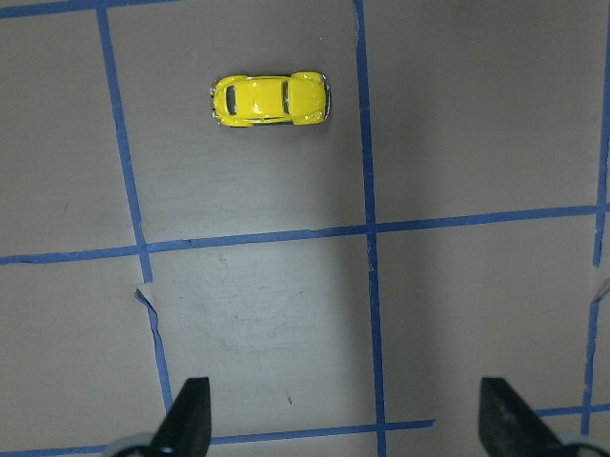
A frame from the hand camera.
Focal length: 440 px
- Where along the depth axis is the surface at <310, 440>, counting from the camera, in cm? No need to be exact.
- 52 cm
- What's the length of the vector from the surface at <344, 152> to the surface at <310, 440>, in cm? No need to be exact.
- 34 cm
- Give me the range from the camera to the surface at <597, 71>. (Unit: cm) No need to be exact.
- 43 cm
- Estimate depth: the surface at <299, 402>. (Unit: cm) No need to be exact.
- 51 cm
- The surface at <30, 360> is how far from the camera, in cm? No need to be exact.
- 49 cm
